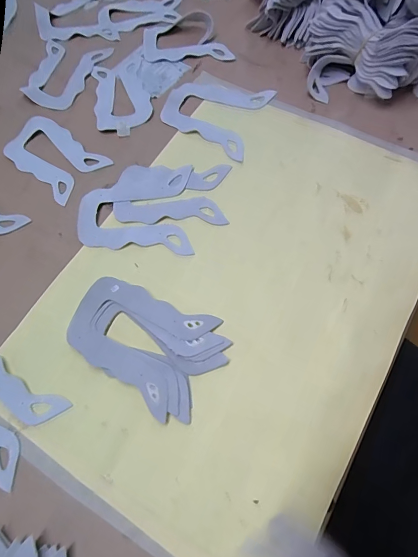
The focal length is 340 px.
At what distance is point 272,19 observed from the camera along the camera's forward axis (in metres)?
0.453

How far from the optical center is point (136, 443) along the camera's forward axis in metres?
0.292

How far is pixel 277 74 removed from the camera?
445mm

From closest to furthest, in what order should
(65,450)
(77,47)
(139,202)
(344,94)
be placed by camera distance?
(65,450), (139,202), (344,94), (77,47)

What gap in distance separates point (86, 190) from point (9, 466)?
0.916ft

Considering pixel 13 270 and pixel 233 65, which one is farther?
pixel 233 65

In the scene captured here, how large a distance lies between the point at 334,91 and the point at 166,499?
1.577 feet

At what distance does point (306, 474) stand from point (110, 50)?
1.837ft

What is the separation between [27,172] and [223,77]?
276mm

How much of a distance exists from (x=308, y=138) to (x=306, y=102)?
58 mm

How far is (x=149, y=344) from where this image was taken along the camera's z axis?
1.061 ft

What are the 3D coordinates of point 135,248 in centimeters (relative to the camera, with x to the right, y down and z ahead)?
(-7.7, -3.2, 36.3)

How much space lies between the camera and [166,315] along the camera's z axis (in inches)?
12.77

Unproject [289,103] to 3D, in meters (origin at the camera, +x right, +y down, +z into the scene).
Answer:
(0.101, -0.218, 0.428)

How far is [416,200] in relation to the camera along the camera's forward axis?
0.364 m

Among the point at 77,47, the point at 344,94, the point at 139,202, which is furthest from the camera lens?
the point at 77,47

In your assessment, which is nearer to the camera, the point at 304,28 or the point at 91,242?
the point at 91,242

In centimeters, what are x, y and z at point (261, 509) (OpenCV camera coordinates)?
(4.1, 18.0, 27.0)

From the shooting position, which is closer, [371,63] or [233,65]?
[371,63]

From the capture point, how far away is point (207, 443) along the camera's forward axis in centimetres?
29.3

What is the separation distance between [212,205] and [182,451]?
0.242m

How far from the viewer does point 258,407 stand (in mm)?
301

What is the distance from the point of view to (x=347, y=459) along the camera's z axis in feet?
0.911
